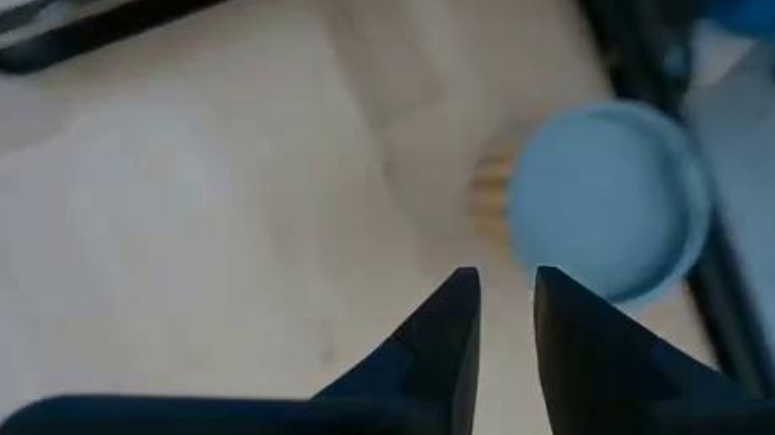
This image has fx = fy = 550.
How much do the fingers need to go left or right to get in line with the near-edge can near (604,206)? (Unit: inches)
Right by 1.5 in
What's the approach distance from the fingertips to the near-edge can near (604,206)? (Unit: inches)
2.5 in
